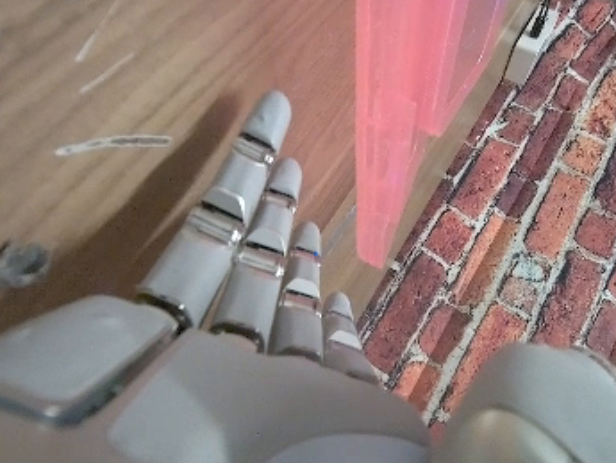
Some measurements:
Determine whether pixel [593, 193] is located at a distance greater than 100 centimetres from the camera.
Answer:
No
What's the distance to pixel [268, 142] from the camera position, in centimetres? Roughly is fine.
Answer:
13 centimetres
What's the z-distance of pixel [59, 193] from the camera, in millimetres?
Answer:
125 millimetres
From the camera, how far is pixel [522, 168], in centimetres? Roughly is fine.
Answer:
70 centimetres
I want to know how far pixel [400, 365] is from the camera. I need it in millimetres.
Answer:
547 millimetres
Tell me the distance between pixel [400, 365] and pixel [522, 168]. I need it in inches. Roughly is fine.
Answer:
17 inches
